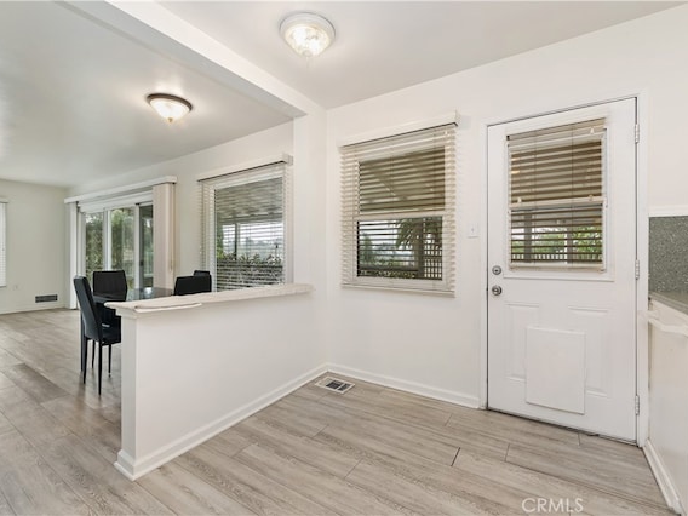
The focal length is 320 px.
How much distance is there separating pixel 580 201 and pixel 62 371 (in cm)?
464

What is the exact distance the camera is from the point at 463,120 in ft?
8.01

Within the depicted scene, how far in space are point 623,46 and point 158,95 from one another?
3.42m

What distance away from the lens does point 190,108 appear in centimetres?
309

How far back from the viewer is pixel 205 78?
8.46 ft

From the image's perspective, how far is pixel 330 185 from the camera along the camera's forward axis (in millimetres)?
3085

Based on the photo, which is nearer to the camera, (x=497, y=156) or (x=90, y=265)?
(x=497, y=156)

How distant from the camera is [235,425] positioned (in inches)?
85.5

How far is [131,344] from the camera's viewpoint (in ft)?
5.52

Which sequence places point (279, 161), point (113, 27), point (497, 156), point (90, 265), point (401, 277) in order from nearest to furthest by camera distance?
1. point (113, 27)
2. point (497, 156)
3. point (401, 277)
4. point (279, 161)
5. point (90, 265)

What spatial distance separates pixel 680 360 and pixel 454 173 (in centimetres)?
164

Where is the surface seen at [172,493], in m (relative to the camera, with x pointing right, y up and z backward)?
(-0.83, -1.14, -1.56)

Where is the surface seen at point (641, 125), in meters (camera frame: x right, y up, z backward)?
(1.76, 0.78, -1.89)

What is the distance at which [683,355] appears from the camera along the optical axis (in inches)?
55.8

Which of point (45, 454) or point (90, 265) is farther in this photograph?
point (90, 265)

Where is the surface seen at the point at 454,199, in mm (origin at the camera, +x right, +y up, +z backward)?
(852, 450, -2457)

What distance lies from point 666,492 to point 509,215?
164cm

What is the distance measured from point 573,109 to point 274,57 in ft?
6.70

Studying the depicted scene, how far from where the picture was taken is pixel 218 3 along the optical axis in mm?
1780

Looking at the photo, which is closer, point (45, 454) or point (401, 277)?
point (45, 454)

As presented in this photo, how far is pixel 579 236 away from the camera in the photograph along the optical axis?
81.0 inches

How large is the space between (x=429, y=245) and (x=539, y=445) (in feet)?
4.85

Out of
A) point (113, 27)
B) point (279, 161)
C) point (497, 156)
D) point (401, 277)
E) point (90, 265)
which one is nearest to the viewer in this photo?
point (113, 27)
